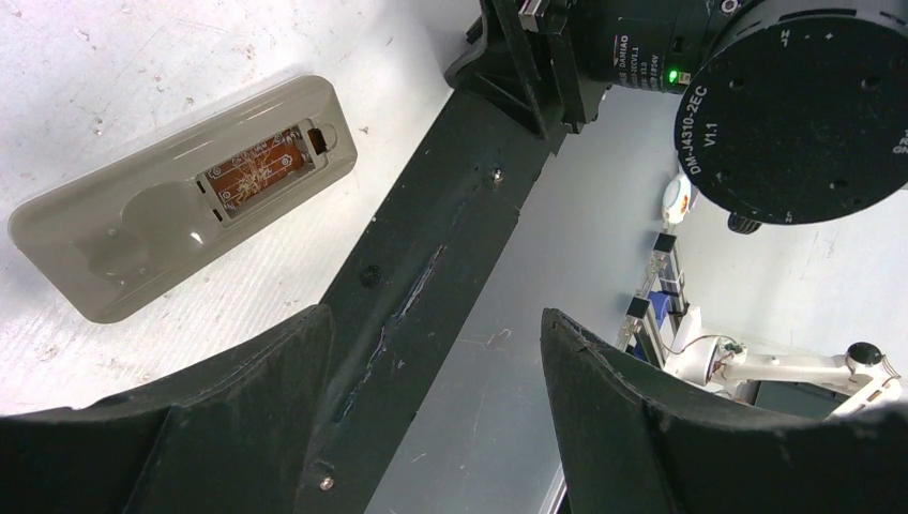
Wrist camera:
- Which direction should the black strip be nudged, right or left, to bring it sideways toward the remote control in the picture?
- Left.
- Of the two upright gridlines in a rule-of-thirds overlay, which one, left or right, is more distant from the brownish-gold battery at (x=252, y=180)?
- Right.
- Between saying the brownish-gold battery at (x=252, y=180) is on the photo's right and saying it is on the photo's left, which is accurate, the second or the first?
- The second.
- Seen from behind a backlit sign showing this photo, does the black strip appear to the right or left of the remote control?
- Left.
